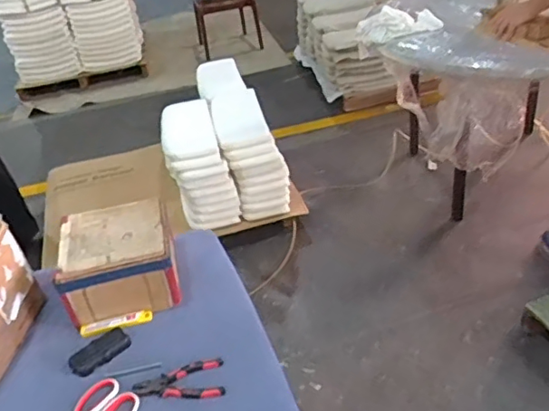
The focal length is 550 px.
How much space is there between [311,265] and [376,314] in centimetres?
28.0

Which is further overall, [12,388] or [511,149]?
[511,149]

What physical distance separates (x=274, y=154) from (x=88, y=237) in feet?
4.13

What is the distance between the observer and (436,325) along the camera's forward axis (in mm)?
1929

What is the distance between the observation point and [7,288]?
102.4cm

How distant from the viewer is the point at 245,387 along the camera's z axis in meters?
0.92

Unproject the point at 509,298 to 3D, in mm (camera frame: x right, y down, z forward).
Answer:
(839, 331, 1974)

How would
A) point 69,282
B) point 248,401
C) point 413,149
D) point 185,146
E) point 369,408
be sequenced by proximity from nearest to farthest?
1. point 248,401
2. point 69,282
3. point 369,408
4. point 185,146
5. point 413,149

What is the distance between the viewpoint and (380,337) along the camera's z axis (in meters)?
1.87

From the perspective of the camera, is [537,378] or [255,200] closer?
[537,378]

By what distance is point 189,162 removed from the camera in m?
2.20

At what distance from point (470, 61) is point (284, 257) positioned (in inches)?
45.96

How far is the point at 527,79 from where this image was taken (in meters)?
1.77

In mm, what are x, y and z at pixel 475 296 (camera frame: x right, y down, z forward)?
(720, 327, 1986)

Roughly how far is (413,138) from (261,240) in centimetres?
95.6

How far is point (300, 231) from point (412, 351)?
0.83m

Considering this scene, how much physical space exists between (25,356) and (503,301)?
1577mm

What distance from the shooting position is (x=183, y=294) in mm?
1104

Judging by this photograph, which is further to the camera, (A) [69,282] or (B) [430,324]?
(B) [430,324]

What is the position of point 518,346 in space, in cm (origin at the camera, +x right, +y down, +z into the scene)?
(82.0, 47.3, 185.9)

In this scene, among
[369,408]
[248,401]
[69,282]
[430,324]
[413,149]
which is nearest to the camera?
[248,401]

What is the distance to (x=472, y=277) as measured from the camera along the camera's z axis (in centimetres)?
202.5

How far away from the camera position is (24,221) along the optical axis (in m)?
2.56
